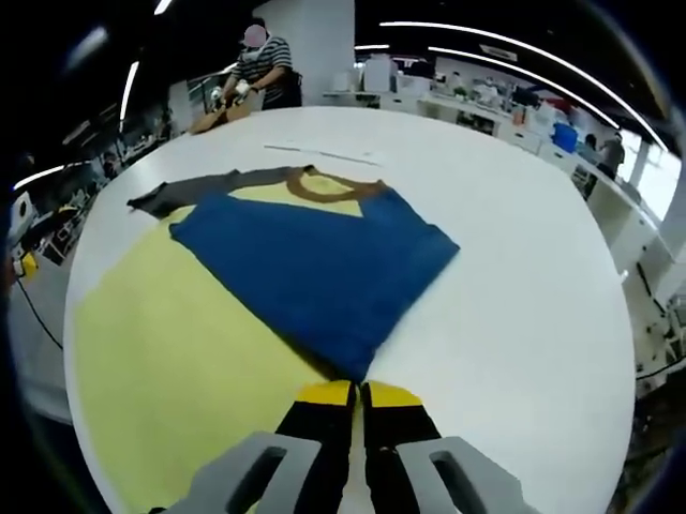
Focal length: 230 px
So how far away from us is the blue sleeve located at [317, 263] in this picture? (in cm)
17.4
I need to know which of the spot at pixel [178, 280] and the brown collar located at [322, 192] is farther from the camera.
brown collar located at [322, 192]
Depth reading at the spot at pixel [521, 305]? (in cm)
15.3
In this image, is the spot at pixel [213, 161] over 21 cm away from the camera? Write 1 for yes and 0 for no.
1
From where this photo was taken, how far away is the spot at pixel [208, 181]? (in cm)
32.1
How far is the blue sleeve located at [317, 263] located from the brown collar located at [322, 192]? (in cm)
11.9
Give me the range from the camera to the spot at pixel [361, 139]. (in cm)
42.5
